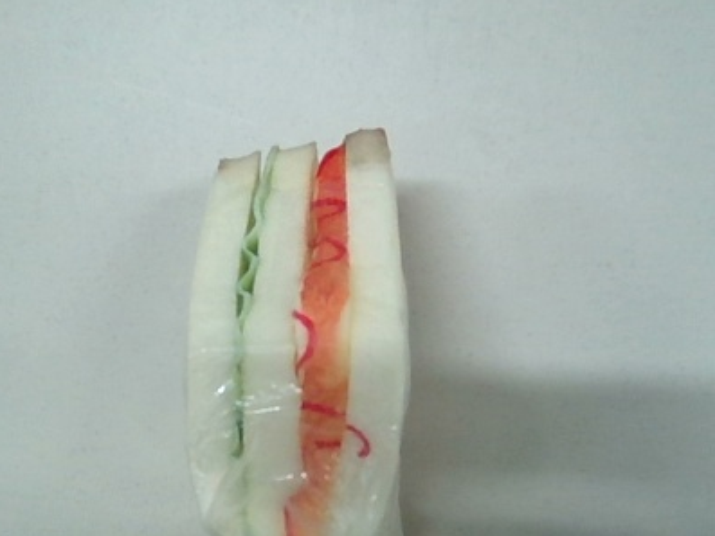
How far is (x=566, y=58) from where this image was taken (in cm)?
22.4

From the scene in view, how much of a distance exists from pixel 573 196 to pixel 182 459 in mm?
157

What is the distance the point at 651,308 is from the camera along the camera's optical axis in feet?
0.73

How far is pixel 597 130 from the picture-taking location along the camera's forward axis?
0.22 metres

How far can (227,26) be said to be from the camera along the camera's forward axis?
23.1 cm

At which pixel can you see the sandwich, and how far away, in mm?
(299, 382), 124 mm

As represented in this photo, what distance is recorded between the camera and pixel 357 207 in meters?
0.15

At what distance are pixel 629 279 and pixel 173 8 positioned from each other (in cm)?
17.0

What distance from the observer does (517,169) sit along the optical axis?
22.5cm

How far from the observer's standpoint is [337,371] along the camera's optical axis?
0.13 meters

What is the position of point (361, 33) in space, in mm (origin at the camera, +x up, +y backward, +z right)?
(73, -228, 1)

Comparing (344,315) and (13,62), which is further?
(13,62)

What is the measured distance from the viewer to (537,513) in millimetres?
227

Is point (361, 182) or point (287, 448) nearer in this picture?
point (287, 448)

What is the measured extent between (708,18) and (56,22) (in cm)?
20.6

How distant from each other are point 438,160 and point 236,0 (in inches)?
3.24

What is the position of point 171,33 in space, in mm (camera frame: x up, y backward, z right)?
(75, -233, -60)

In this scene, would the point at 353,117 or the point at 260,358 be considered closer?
the point at 260,358
